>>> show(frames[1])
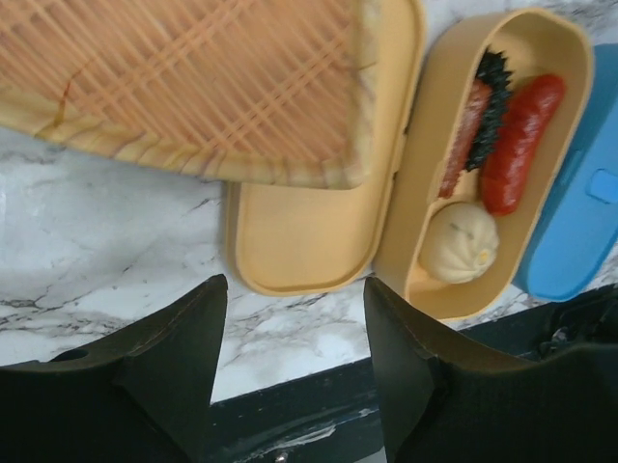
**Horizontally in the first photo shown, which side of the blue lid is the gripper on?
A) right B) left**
B

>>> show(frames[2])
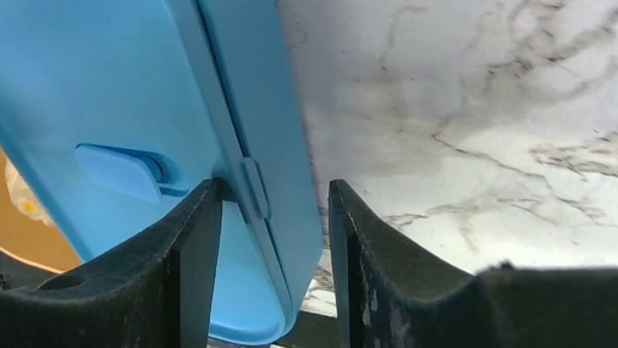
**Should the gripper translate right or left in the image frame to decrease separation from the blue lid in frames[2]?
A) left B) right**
A

